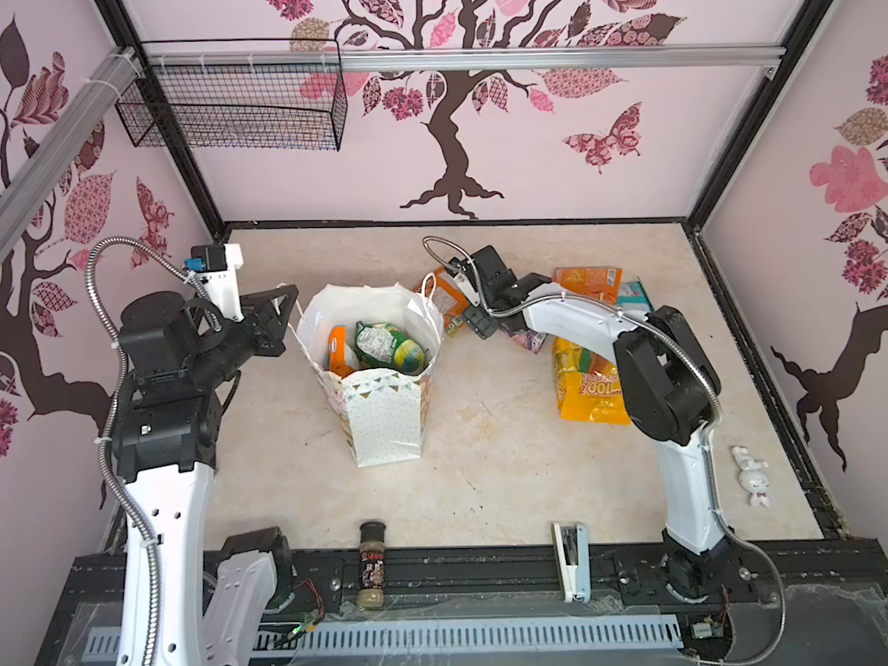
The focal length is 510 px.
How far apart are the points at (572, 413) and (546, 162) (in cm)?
57.2
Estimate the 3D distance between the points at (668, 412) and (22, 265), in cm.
83.7
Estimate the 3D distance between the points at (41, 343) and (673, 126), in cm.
122.5
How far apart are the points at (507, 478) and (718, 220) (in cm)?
82.1
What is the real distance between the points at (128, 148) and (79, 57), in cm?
15.3
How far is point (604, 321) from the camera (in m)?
0.609
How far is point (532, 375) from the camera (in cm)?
97.8
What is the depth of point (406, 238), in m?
1.210
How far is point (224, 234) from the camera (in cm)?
122.7
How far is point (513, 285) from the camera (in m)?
0.755
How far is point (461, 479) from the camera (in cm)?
85.5
